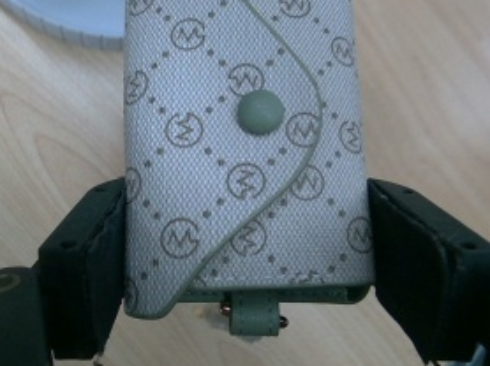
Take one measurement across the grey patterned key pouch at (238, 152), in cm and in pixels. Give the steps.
Physical size: about 5.3 cm
Opposite edges: (127, 152), (362, 152)
Apparent size = 362 - 127 = 235 px
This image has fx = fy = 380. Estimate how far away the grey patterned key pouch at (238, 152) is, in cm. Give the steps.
Depth = focal length * physical size / apparent size = 380 * 5.3 / 235 = 8.6 cm
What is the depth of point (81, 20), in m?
0.197
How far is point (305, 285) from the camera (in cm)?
8.1
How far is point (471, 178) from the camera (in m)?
0.264
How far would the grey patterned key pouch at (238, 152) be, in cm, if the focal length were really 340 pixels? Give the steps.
Depth = focal length * physical size / apparent size = 340 * 5.3 / 235 = 7.7 cm
